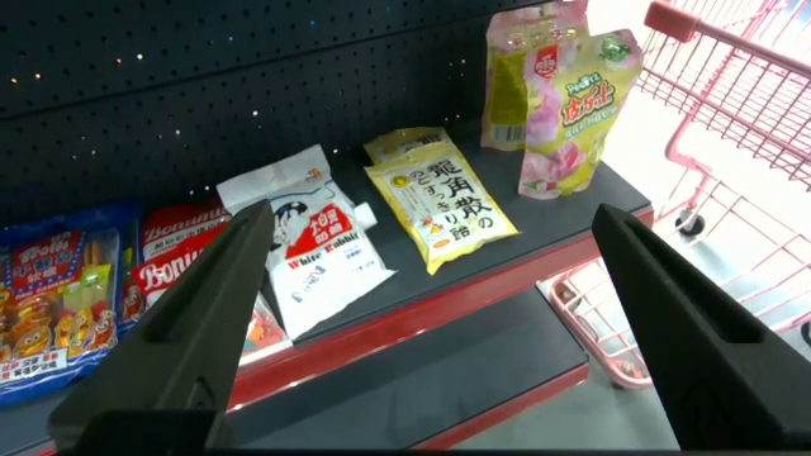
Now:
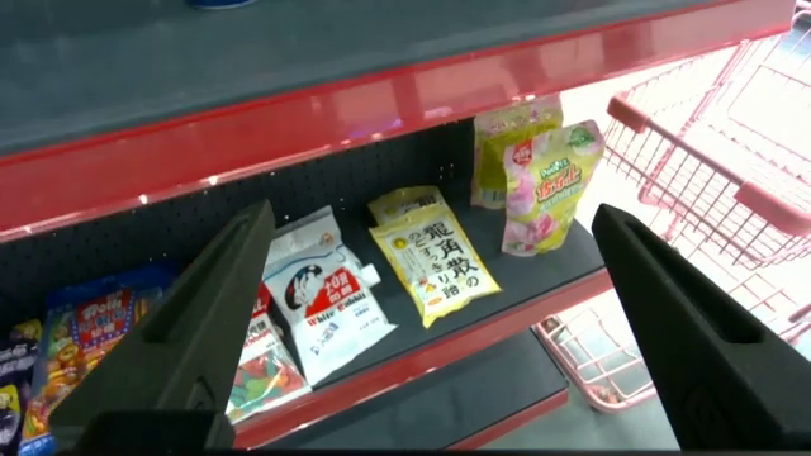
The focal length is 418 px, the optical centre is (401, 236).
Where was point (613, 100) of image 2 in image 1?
[654, 5]
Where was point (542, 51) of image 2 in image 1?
out of view
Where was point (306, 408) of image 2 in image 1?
[287, 365]
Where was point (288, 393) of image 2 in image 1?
[264, 347]
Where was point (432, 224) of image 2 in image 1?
[438, 162]
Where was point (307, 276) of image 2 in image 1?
[289, 214]
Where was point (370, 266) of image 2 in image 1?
[365, 205]
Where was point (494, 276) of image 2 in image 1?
[511, 218]
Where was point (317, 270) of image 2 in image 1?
[301, 207]
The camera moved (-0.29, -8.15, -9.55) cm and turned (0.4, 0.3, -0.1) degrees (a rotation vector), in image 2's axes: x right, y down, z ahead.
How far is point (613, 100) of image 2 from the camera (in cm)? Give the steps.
Same point in image 1: (654, 5)
Lens distortion: small
Without the rotation = (654, 5) rotated by (-0.4, -0.3, 0.1) degrees = (650, 10)
Parallax in y = 10 - 100 = -90 px
Pixels from centre = 10 - 236 = -226 px
Depth = (focal length * move down - pixels from centre * move ahead) / parallax = (418 * (-8.15) - (-226) * (-9.55)) / (-90) = (-3406.7 - 2158.3) / (-90) = -5565 / (-90) = 61.8 cm
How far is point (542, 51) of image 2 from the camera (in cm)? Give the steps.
Same point in image 1: out of view, so can't triangulate
Estimated depth ~ 28.7 cm
